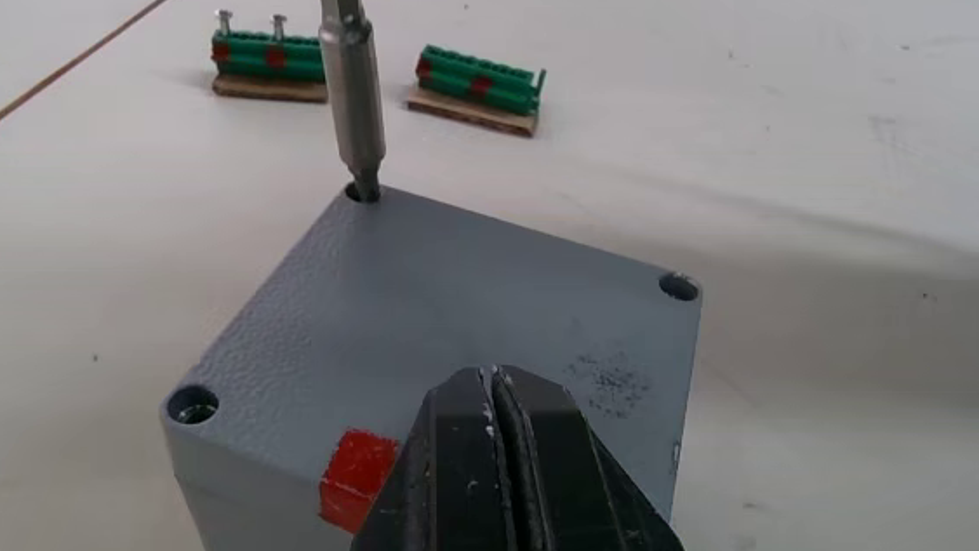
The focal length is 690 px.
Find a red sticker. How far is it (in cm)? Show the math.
Location: (362, 458)
Edge pixels: (332, 521), (375, 434)
Apparent span = √((375 - 332)² + (521 - 434)²) = 97 px
True span ≈ 1.5 cm
Depth = focal length × true span / apparent span = 690 × 1.5 / 97 = 10.7 cm
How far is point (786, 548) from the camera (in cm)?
16.0
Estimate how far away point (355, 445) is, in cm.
10.8
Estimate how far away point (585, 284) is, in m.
0.14
